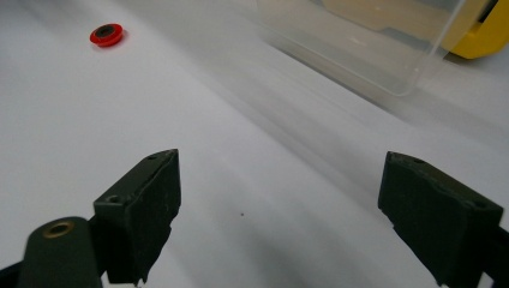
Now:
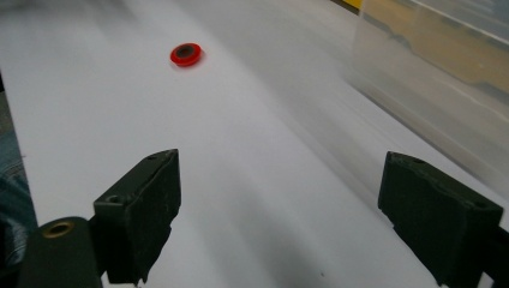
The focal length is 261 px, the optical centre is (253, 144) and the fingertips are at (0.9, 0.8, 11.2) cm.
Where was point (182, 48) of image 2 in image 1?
[103, 28]
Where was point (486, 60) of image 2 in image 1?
[382, 3]
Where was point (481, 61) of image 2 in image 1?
[378, 4]
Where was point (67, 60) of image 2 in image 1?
out of view
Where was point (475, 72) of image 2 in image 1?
[377, 17]
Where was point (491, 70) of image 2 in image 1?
[389, 11]
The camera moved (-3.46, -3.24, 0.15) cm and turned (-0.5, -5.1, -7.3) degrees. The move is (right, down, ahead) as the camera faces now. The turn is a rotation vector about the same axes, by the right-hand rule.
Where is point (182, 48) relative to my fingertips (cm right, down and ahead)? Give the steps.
Match in image 1: (103, 28)
Lens distortion: small
Corrected for the turn = (103, 28) rotated by (0.5, 5.1, 7.3) degrees = (147, 14)
Disparity in x = 147 − 182 = -35 px
Pixels from centre = 147 − 253 = -106 px
Depth = (focal length × move right − pixels from centre × move ahead) / disparity = (261 × (-3.46) − (-106) × 0.15) / (-35) = (-903.06 − (-15.9)) / (-35) = -887.16 / (-35) = 25.3 cm
Right of the camera = (x − centre x) × depth / focal length = (182 − 253) × 25.3 / 261 = -6.9 cm
Down from the camera = (y − centre y) × depth / focal length = (48 − 144) × 25.3 / 261 = -9.3 cm
From the fingertips = (right, down, depth) − fingertips = (-6.9, -9.3, 25.3) − (0.9, 0.8, 11.2) = (-7.8, -10.1, 14.1) cm
Between the fingers? no
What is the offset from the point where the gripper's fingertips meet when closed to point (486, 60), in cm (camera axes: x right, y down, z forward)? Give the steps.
Match in image 1: (382, 3)
Lens distortion: small
Corrected for the turn = (382, 3) rotated by (0.5, 5.1, 7.3) degrees = (431, 13)
Disparity in x = 431 − 486 = -55 px
Pixels from centre = 431 − 253 = 178 px
Depth = (focal length × move right − pixels from centre × move ahead) / disparity = (261 × (-3.46) − 178 × 0.15) / (-55) = (-903.06 − 26.7) / (-55) = -929.76 / (-55) = 16.9 cm
Right of the camera = (x − centre x) × depth / focal length = (486 − 253) × 16.9 / 261 = 15.1 cm
Down from the camera = (y − centre y) × depth / focal length = (60 − 144) × 16.9 / 261 = -5.4 cm
From the fingertips = (right, down, depth) − fingertips = (15.1, -5.4, 16.9) − (0.9, 0.8, 11.2) = (14.2, -6.2, 5.7) cm
Between the fingers? no
